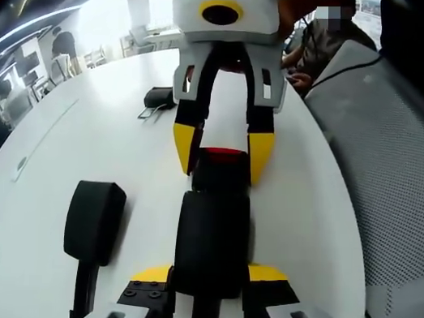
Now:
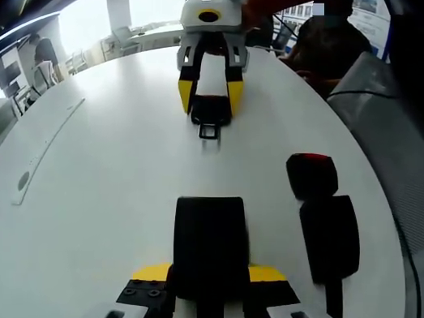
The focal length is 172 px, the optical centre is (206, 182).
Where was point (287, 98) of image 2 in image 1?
hidden
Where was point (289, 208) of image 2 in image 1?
hidden
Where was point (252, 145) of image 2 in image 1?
hidden
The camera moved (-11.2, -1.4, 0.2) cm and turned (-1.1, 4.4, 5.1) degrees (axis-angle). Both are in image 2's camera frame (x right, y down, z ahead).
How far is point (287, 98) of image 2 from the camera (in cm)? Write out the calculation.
In image 1: hidden, so can't triangulate
Depth ≈ 27.3 cm
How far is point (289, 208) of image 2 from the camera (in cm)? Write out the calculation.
In image 1: hidden, so can't triangulate
Depth ≈ 15.4 cm
